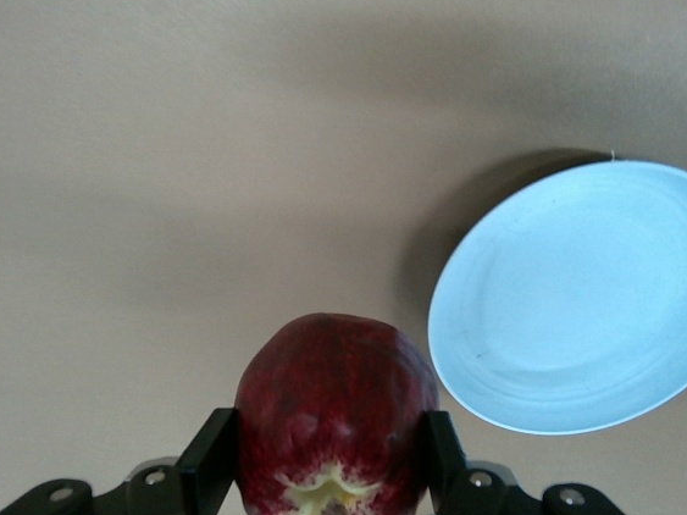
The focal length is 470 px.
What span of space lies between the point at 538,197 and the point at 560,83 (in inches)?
2.47

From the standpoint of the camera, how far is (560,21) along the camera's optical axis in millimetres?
242

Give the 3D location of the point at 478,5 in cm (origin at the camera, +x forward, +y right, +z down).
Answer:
(24.0, 6.9, -12.8)

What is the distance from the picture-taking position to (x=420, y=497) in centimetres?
13.3

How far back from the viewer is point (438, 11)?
24.1 centimetres

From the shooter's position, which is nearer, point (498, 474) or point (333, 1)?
point (498, 474)

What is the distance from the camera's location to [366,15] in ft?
0.796

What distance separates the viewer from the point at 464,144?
0.270 meters

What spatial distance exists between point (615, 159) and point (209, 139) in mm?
236

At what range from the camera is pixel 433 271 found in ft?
1.005

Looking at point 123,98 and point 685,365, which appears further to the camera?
point 685,365

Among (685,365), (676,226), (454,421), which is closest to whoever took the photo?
(676,226)

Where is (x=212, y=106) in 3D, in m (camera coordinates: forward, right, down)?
(0.263, -0.071, -0.082)

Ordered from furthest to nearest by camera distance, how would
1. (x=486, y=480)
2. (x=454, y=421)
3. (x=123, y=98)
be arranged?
(x=454, y=421) > (x=123, y=98) > (x=486, y=480)

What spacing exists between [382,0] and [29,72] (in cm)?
18.9

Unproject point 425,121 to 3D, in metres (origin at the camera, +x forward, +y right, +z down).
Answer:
(0.265, 0.046, -0.076)

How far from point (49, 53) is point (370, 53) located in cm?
16.7

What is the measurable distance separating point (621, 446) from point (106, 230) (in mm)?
423

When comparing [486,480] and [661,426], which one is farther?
[661,426]

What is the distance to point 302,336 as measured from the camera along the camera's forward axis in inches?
5.66

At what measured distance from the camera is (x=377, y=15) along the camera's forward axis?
24.2cm

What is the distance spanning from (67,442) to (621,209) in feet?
1.427

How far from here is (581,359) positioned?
0.330m
